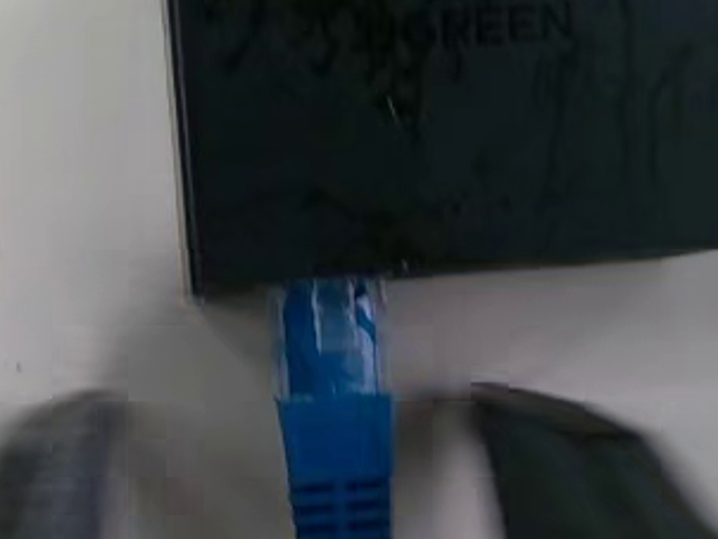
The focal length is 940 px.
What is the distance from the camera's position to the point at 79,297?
9.9 centimetres

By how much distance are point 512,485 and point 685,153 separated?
33mm

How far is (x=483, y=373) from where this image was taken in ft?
0.343

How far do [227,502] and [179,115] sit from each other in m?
0.042

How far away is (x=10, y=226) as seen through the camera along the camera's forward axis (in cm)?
9.9

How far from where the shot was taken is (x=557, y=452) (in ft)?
0.271

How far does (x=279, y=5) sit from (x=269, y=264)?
2.3cm

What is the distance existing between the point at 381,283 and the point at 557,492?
0.029m

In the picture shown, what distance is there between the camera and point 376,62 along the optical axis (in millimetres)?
87

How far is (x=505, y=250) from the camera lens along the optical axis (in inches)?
3.43

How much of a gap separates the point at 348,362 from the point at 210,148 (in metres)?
0.025

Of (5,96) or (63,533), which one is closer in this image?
(63,533)

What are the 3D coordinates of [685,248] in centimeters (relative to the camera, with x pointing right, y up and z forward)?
(2.9, 0.2, 9.1)

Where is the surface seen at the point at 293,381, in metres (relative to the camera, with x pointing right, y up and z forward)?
(-0.006, -0.011, 0.093)

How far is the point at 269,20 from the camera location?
0.281ft

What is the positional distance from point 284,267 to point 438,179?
16 mm

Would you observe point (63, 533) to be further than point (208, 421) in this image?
No

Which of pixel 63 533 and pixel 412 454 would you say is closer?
pixel 63 533

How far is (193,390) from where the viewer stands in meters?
0.101

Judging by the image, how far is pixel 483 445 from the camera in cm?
9.4

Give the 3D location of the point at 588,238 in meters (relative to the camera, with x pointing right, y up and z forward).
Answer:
(0.020, 0.003, 0.089)
